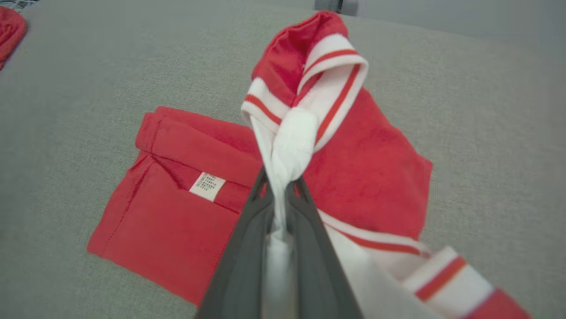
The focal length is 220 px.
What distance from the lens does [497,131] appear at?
21.1 cm

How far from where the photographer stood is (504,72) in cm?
24.9

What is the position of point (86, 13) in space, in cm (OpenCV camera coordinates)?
(-33.7, -24.6, 35.0)

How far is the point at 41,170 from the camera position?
0.220 meters

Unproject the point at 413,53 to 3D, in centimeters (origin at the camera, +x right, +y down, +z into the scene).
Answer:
(16.5, -12.9, 26.5)

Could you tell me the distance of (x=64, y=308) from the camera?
0.176 metres

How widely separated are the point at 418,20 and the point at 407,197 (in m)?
0.551

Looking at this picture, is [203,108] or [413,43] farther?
[413,43]

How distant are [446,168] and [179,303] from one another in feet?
0.859

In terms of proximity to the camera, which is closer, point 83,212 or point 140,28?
point 83,212

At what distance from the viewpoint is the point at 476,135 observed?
0.687 feet

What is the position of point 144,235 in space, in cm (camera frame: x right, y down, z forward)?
(-11.9, 6.8, 18.3)

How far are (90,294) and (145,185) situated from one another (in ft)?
0.342

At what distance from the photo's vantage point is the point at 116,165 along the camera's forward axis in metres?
0.215

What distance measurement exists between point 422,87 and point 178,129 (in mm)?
263

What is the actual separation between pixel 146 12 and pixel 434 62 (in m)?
0.425

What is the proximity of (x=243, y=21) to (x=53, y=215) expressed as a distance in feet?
1.064

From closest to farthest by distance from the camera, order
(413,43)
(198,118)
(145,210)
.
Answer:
(145,210) → (198,118) → (413,43)

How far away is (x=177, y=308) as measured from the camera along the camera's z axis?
0.555 ft

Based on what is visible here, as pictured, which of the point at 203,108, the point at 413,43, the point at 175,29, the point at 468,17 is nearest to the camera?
the point at 203,108

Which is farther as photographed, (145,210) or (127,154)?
(127,154)

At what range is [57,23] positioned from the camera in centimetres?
34.2

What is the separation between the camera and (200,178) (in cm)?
19.8
